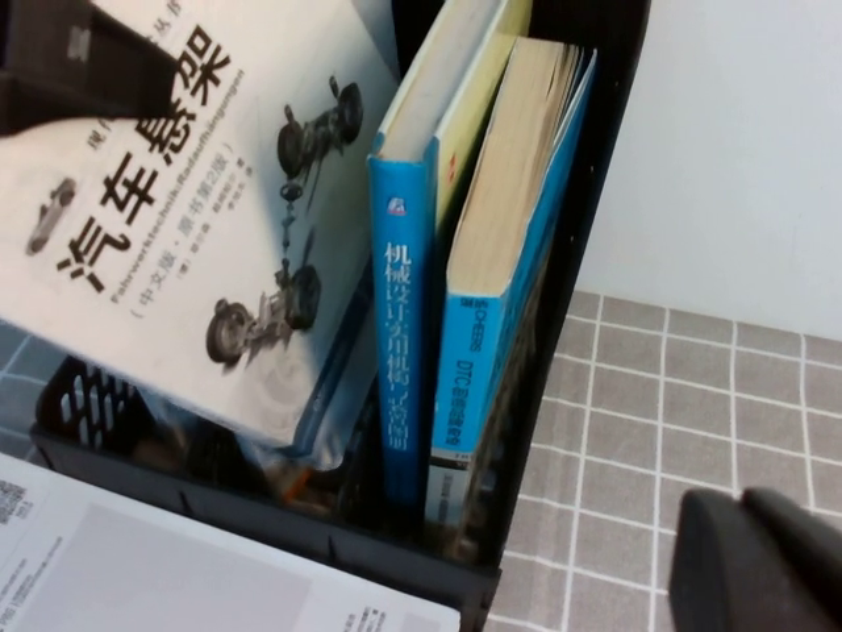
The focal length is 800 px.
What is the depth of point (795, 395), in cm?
56.0
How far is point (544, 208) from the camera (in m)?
0.372
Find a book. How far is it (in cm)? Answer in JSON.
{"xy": [509, 213], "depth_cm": 31.0}
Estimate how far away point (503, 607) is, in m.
0.454
